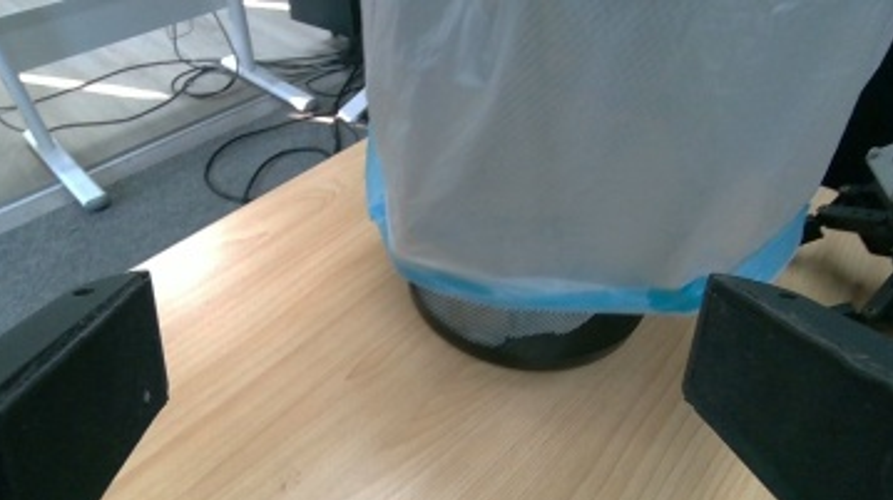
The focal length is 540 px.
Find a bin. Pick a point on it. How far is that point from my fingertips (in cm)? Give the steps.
Where the fingertips would meet: pixel (438, 308), depth ≈ 11.2 cm
Bin: pixel (610, 138), depth ≈ 21.6 cm
Ahead = object depth - fingertip depth = 21.6 - 11.2 = 10.4 cm
Right of the fingertips ≈ 7.9 cm
Down from the fingertips ≈ -6.7 cm
Straight-line distance = √(ahead² + right² + down²) = √(10.4² + 7.9² + (-6.7)²) = 14.7 cm
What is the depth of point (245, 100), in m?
1.912
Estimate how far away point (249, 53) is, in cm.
197.5
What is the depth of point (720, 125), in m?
0.204
